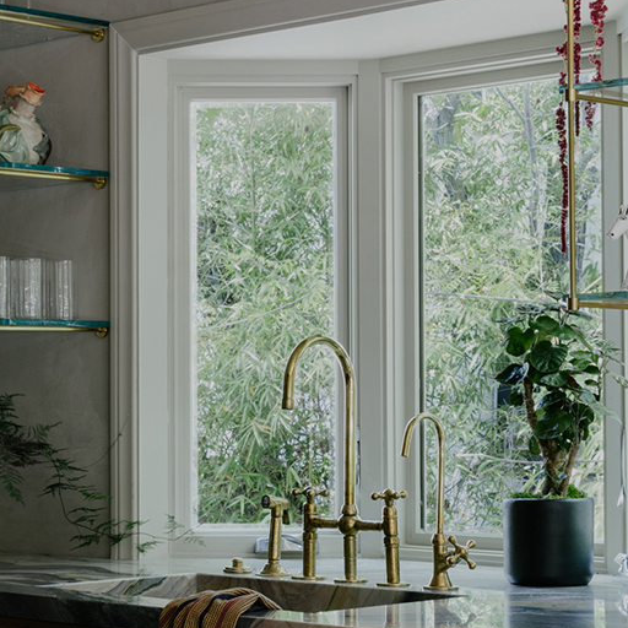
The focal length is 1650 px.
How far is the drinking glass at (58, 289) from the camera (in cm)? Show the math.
Endpoints: (58, 259), (58, 320)
Real span ≈ 14.2 cm
Span in pixels = 320 - 259 = 61 px
Depth = focal length · real span / span in pixels = 1650 · 14.2 / 61 = 384.1 cm
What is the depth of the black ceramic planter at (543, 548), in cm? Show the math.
Endpoints: (503, 542), (593, 542)
Real span ≈ 17.1 cm
Span in pixels = 593 - 503 = 90 px
Depth = focal length · real span / span in pixels = 1650 · 17.1 / 90 = 313.5 cm
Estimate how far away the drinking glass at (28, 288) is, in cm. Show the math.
Endpoints: (26, 258), (27, 319)
Real span ≈ 14.0 cm
Span in pixels = √((27 - 26)² + (319 - 258)²) = 61 px
Depth = focal length · real span / span in pixels = 1650 · 14.0 / 61 = 378.7 cm
